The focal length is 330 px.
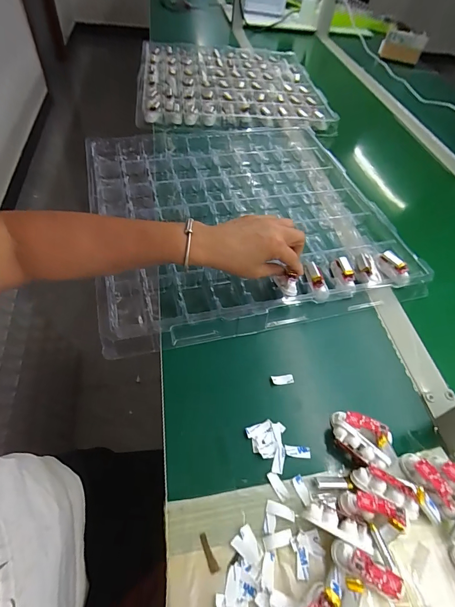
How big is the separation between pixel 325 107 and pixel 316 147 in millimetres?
211

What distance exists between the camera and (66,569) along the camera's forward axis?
13.73 inches

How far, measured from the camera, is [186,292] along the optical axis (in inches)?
18.63

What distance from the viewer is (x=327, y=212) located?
623 millimetres

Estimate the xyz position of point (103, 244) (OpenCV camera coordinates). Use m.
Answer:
(-0.132, -0.062, 0.356)

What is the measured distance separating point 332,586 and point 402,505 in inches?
3.85

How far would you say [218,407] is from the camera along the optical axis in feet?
1.206

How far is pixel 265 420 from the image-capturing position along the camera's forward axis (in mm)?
359

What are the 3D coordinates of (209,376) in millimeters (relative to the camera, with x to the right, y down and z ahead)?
(-21, 85, 390)

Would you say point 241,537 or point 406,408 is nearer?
point 241,537

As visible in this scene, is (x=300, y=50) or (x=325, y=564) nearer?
(x=325, y=564)

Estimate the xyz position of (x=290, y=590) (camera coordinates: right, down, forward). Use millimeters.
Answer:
(52, 238, 277)

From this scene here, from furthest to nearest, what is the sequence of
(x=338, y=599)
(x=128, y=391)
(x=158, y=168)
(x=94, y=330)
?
1. (x=94, y=330)
2. (x=128, y=391)
3. (x=158, y=168)
4. (x=338, y=599)

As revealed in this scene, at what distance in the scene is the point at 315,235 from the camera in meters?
0.559

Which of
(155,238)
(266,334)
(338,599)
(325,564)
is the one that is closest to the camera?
(338,599)

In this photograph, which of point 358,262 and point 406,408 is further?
point 358,262

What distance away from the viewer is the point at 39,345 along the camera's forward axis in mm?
969

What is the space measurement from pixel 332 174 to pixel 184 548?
0.637 m

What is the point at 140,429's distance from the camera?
3.405 ft

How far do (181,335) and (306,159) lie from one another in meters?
0.517

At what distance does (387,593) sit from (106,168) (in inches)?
27.71

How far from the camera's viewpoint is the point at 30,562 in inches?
12.52

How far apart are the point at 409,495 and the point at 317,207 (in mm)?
466
